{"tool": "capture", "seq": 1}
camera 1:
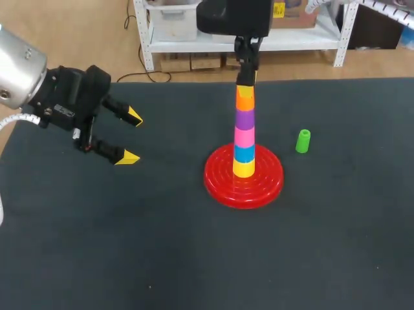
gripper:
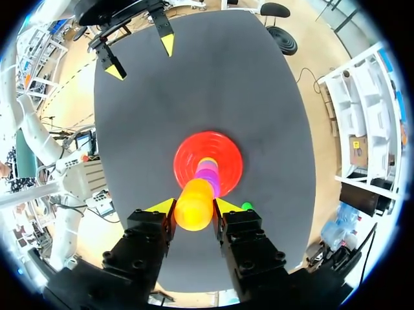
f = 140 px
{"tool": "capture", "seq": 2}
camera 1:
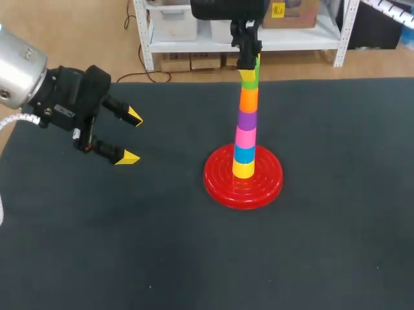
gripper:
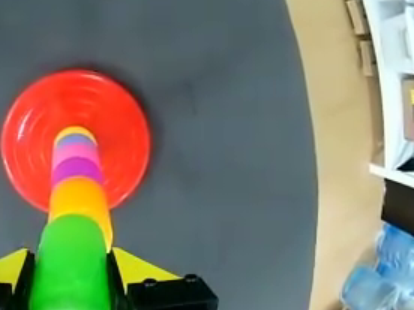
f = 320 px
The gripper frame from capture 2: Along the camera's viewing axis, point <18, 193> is thirty-three centimetres out.
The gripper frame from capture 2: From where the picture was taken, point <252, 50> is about forty-one centimetres away.
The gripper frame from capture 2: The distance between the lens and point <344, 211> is one hundred fifty-eight centimetres.
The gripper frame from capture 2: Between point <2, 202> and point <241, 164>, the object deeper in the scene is point <241, 164>.
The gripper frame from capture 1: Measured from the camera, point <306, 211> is thirty-two centimetres away.
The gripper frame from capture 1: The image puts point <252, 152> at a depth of thirty-three centimetres.
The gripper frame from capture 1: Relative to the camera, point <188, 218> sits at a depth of eight centimetres.
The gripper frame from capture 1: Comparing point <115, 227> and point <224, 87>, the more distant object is point <115, 227>.
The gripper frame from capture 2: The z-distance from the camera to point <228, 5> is thirty-eight centimetres.
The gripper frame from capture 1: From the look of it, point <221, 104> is thirty-four centimetres from the camera.
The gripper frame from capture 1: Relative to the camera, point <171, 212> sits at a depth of eight centimetres.
